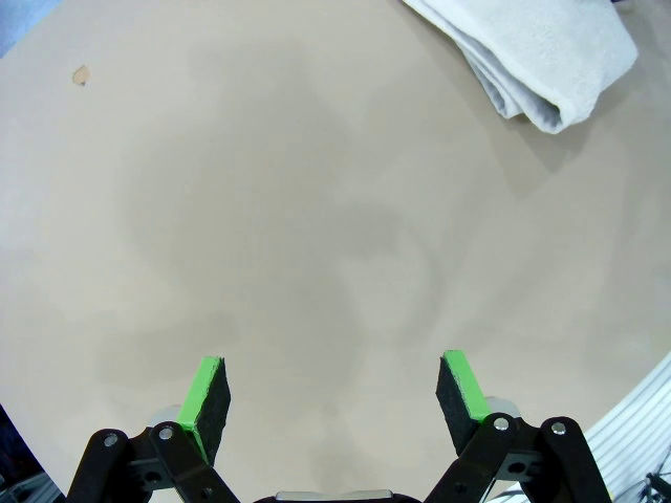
Input: Looking at this photo, what's the depth of the cream towel at (x=545, y=63) (centimeters)? Roughly is fine. Spell it out.
Output: twenty-four centimetres
Input: Find the depth of point (x=344, y=280). (in centimeters) Roughly is fine. Spell it out.
Output: twenty-five centimetres
Input: Estimate how far from the lens point (x=405, y=365) is. (in centimeters) Roughly is fine. Spell it out.
Output: twenty-six centimetres
Input: How far away does point (x=436, y=292) sit from the point where this was shot (centimeters)? Roughly is fine. Spell it out.
Output: twenty-six centimetres
Input: is the camera less than 52 centimetres away from point (x=565, y=358)
(yes/no)
Output: yes
Input: So how far away from us is point (x=202, y=208) in this picture (centimeters)? Roughly is fine. Spell it out.
Output: twenty-five centimetres
Input: The cream towel at (x=545, y=63) from point (x=436, y=292), distance (centimeters)? Roughly is fine. Spell it out.
Output: twenty centimetres
